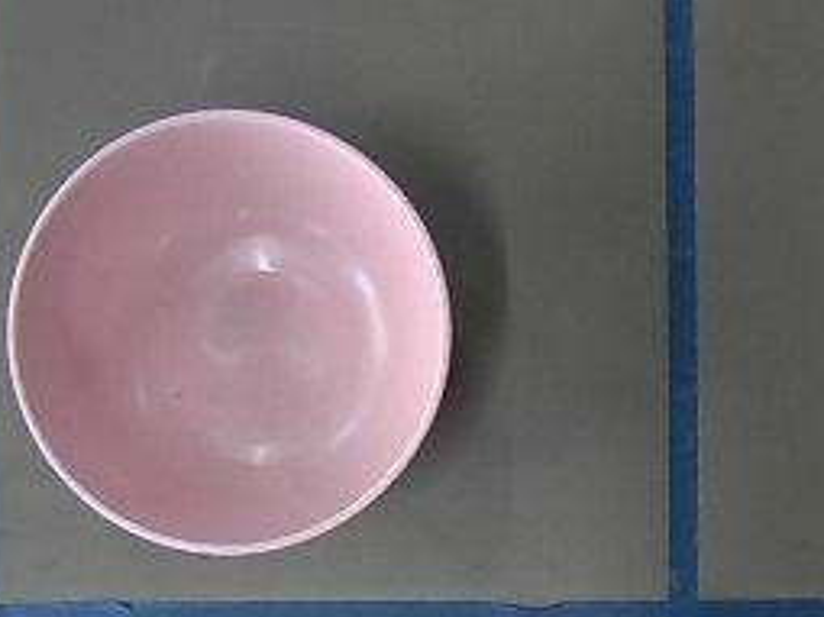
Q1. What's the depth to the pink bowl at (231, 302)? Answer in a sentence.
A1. Relative to the camera, the pink bowl at (231, 302) sits at a depth of 501 millimetres.

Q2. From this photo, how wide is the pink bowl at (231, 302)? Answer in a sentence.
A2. The real-world width of the pink bowl at (231, 302) is close to 134 millimetres.

